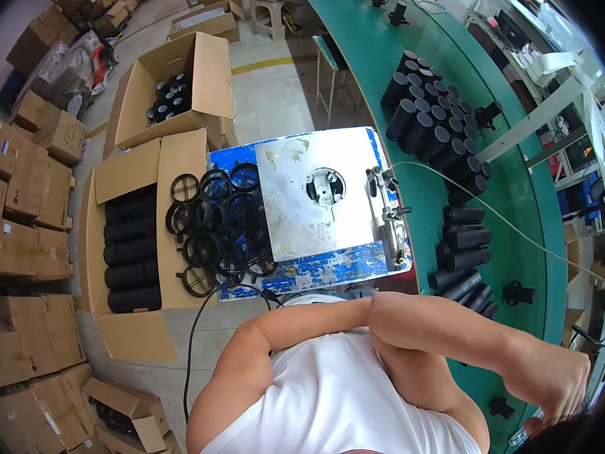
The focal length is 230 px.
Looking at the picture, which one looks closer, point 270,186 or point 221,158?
point 270,186

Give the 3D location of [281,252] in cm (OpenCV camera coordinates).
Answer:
(-4.8, 5.7, 52.7)

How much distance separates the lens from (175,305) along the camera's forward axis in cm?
60.1

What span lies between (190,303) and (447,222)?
838 millimetres

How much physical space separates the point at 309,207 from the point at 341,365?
353 mm

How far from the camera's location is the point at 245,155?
729 millimetres

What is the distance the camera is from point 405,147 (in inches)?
27.38

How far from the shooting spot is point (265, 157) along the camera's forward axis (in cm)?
56.4

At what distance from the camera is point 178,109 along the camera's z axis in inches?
37.88

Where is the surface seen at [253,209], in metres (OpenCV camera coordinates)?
(-0.148, -0.054, 0.688)

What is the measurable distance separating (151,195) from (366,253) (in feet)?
2.745

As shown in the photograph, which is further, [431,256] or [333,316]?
[431,256]

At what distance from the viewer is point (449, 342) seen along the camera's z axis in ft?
0.565

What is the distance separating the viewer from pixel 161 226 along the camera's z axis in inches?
25.54

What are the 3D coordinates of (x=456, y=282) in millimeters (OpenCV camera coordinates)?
(492, 170, 606)

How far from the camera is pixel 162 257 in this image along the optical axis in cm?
63.1

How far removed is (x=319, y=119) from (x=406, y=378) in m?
1.587

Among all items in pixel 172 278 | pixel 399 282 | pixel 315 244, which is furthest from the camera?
pixel 399 282

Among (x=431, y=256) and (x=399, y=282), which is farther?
(x=399, y=282)

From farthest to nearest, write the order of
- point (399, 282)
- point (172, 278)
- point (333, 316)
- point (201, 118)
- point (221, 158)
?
point (399, 282)
point (201, 118)
point (221, 158)
point (172, 278)
point (333, 316)

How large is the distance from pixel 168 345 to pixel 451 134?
1230mm

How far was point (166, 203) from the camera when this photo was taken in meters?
0.660

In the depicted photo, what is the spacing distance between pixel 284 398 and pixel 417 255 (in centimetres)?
60.1
